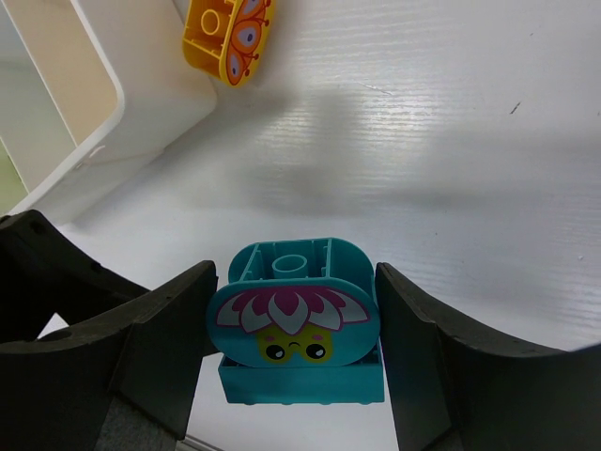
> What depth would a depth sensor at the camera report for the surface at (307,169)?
25.3cm
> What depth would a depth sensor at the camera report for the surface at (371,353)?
13.5cm
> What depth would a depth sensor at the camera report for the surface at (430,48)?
19.9cm
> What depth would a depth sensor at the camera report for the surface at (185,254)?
33.1cm
